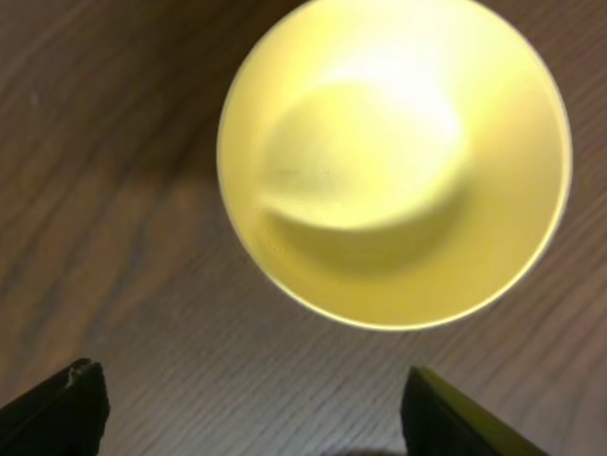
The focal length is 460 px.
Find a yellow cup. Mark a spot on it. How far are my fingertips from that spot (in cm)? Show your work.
Where the fingertips would meet: at (246, 402), depth ~ 9.5 cm
Yellow cup: at (395, 155), depth ~ 20.0 cm
Forward = object depth - fingertip depth = 20.0 - 9.5 = 10.5 cm
Right of the fingertips ~ 6.5 cm
Down from the fingertips ~ -6.9 cm
Distance = sqrt(forward**2 + right**2 + down**2) = sqrt(10.5**2 + 6.5**2 + (-6.9)**2) = 14.1 cm
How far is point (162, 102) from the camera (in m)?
0.205
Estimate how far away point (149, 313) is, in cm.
20.2
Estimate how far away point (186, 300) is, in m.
0.201
